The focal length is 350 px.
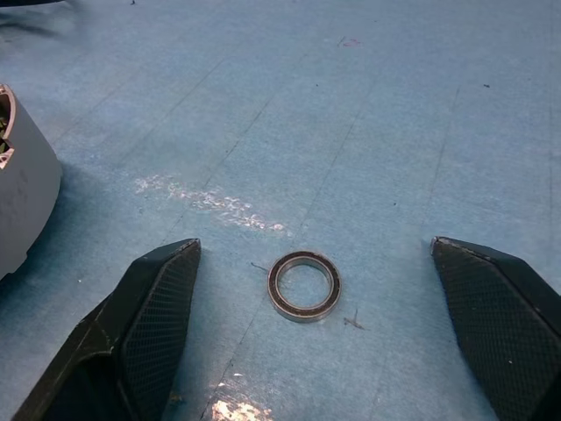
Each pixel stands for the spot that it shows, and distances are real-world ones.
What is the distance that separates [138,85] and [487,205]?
160mm

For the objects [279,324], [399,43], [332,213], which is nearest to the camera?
[279,324]

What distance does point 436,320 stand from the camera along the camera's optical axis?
0.095 m

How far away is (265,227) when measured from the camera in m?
0.116

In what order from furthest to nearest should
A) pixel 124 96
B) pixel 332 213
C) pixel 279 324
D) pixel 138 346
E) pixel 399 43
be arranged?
pixel 399 43 > pixel 124 96 > pixel 332 213 > pixel 279 324 > pixel 138 346

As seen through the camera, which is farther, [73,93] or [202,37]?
[202,37]

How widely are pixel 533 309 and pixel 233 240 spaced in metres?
0.079

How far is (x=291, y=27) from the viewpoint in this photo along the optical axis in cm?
19.9

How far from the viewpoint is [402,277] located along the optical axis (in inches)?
4.07

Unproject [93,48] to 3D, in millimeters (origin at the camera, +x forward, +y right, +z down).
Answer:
(192, -102, -91)

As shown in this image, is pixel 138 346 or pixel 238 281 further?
pixel 238 281

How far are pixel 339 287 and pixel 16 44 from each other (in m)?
0.226

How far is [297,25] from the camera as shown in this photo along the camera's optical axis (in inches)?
7.89

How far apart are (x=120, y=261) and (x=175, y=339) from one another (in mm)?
38

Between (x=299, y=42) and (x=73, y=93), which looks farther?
(x=299, y=42)

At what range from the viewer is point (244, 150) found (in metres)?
0.138

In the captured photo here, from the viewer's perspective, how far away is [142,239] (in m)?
0.114

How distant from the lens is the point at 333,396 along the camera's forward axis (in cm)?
8.5

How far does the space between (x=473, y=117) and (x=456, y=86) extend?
23 mm

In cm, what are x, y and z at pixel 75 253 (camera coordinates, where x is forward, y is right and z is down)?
(11.1, -6.4, 1.4)

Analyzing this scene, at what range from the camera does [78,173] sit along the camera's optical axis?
0.133 metres

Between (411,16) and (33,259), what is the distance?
22.6cm

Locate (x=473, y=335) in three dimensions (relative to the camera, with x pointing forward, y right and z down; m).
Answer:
(0.078, 0.045, 0.028)
